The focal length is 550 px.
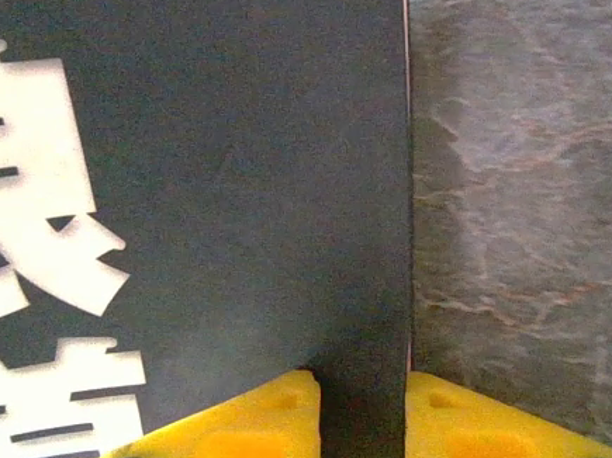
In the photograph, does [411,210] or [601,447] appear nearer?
[601,447]

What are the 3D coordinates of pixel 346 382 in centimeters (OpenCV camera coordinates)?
(0.7, 2.5, 9.1)

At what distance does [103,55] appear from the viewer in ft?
0.273

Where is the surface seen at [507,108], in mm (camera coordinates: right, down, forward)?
(32, -19, 85)

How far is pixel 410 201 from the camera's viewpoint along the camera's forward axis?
8.6 centimetres

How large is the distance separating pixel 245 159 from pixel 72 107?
0.088 feet

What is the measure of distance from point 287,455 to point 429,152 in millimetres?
53

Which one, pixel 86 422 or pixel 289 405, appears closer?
pixel 289 405

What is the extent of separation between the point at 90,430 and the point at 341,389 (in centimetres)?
4.6

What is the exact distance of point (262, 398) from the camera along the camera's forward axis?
82 mm

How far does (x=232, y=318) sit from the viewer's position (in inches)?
3.64

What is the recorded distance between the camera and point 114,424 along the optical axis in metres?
0.103

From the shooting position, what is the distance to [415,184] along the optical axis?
0.094 m

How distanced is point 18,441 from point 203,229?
0.052m

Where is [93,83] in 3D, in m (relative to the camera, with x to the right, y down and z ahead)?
(-0.032, -0.022, 0.085)

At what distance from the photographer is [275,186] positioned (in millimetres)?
87

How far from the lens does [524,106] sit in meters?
0.083

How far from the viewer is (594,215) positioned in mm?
79

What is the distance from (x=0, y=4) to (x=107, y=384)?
0.062 metres
